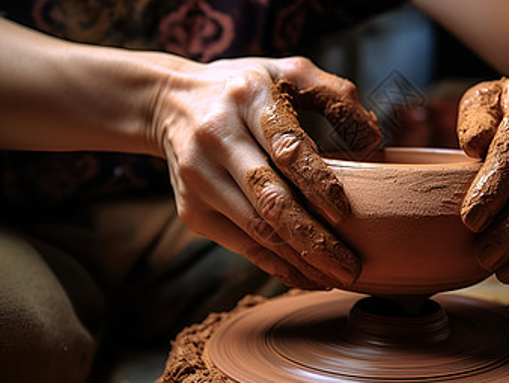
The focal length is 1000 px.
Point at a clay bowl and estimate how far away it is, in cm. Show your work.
Location: (408, 220)
Edge pixels: (390, 148), (428, 293)
Size in pixels = √((428 - 390)² + (293 - 148)²) = 150 px
Real size ≈ 11.0 cm
Distance = focal length × real size / size in pixels = 1000 × 11.0 / 150 = 73.3 cm
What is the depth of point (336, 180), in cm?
72.7
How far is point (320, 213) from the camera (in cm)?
73.6
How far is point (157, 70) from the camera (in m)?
0.82
